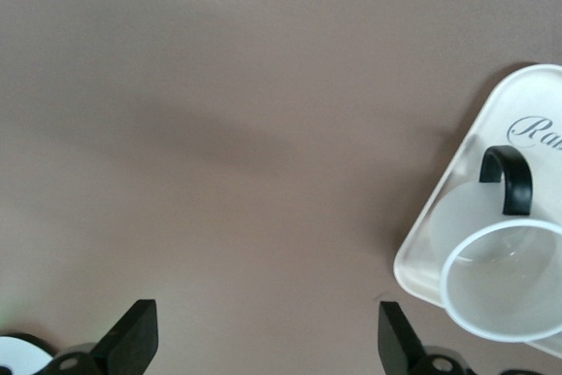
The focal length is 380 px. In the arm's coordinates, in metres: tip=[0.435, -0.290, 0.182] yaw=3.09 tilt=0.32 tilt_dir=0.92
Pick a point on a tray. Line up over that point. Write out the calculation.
Tray: at (542, 111)
Going straight down, the gripper lands at: (318, 177)
Error right in the image ≈ 0.170 m
Error up in the image ≈ 0.063 m
Image right, in the arm's axes = (cos(yaw), sin(yaw)) = (cos(3.09), sin(3.09)) = (-0.999, 0.052)
Image up, in the arm's axes = (-sin(yaw), cos(yaw)) = (-0.052, -0.999)
Move = error right × image right + error up × image up = 0.170 × (-0.999, 0.052) + 0.063 × (-0.052, -0.999) = (-0.173, -0.054) m
Goal = tip + move = (0.435, -0.290) + (-0.173, -0.054) = (0.262, -0.344) m
Distance to move = √((-0.173)² + (-0.054)²) = 0.181 m
Lined up before moving (within 0.02 m)? 0.181 ≥ 0.02, so no
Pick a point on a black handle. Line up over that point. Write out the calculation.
Black handle: at (500, 159)
Going straight down, the gripper lands at: (318, 177)
Error right in the image ≈ 0.129 m
Error up in the image ≈ 0.039 m
Image right, in the arm's axes = (cos(yaw), sin(yaw)) = (cos(3.09), sin(3.09)) = (-0.999, 0.052)
Image up, in the arm's axes = (-sin(yaw), cos(yaw)) = (-0.052, -0.999)
Move = error right × image right + error up × image up = 0.129 × (-0.999, 0.052) + 0.039 × (-0.052, -0.999) = (-0.131, -0.032) m
Goal = tip + move = (0.435, -0.290) + (-0.131, -0.032) = (0.304, -0.322) m
Distance to move = √((-0.131)² + (-0.032)²) = 0.135 m
Lined up before moving (within 0.02 m)? 0.135 ≥ 0.02, so no
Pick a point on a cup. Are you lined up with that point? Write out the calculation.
Cup: at (519, 276)
Going straight down, the gripper lands at: (318, 177)
Error right in the image ≈ 0.169 m
Error up in the image ≈ -0.066 m
Image right, in the arm's axes = (cos(yaw), sin(yaw)) = (cos(3.09), sin(3.09)) = (-0.999, 0.052)
Image up, in the arm's axes = (-sin(yaw), cos(yaw)) = (-0.052, -0.999)
Move = error right × image right + error up × image up = 0.169 × (-0.999, 0.052) + (-0.066) × (-0.052, -0.999) = (-0.165, 0.075) m
Goal = tip + move = (0.435, -0.290) + (-0.165, 0.075) = (0.270, -0.215) m
Distance to move = √((-0.165)² + 0.075²) = 0.181 m
Lined up (within 0.02 m)? 0.181 ≥ 0.02, so no
